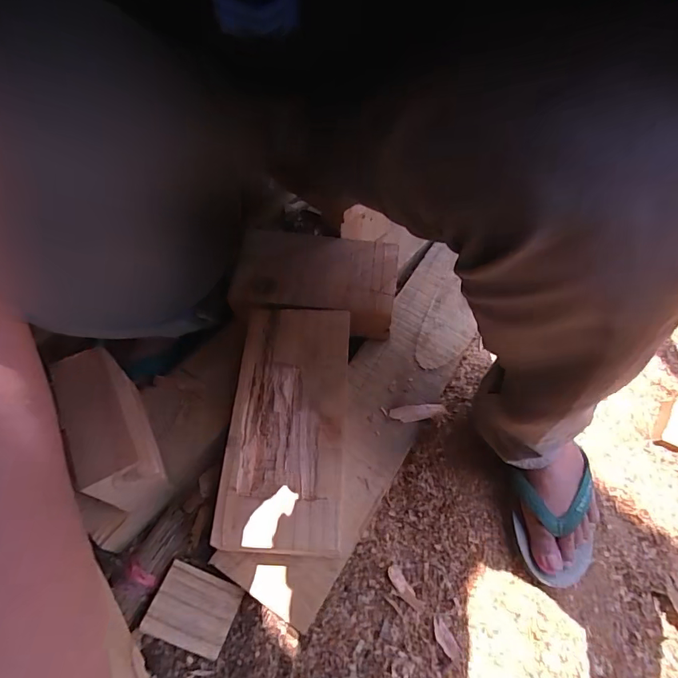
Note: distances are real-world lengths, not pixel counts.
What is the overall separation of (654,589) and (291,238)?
2.002ft

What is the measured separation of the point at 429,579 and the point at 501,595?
8.4 cm

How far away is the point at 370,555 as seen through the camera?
522 millimetres

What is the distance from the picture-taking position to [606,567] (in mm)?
538

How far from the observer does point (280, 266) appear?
1.843 ft

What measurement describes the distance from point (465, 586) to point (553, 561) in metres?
0.100

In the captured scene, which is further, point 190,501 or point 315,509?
point 190,501

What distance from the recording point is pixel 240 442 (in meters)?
0.452

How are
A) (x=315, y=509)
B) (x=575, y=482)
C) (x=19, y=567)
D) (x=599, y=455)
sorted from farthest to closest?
(x=599, y=455)
(x=575, y=482)
(x=315, y=509)
(x=19, y=567)

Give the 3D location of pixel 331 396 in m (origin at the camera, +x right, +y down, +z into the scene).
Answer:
(-0.008, 0.062, 0.481)

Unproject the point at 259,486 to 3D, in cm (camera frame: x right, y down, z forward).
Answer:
(-7.8, 14.5, 43.9)

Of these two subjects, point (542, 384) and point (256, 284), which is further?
point (256, 284)

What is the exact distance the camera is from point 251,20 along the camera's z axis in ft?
0.700

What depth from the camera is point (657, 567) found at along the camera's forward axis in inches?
20.88

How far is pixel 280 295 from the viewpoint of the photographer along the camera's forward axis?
54.0 centimetres

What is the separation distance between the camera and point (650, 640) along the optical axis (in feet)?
1.646

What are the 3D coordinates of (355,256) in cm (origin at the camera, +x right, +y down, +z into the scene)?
(2.1, -10.8, 58.5)

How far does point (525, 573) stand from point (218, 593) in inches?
13.65

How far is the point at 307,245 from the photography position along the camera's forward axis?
23.23 inches

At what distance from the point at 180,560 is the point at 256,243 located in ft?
1.240

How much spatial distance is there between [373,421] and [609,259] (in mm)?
374

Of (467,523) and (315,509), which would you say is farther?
(467,523)

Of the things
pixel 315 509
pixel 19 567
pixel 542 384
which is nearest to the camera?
pixel 19 567
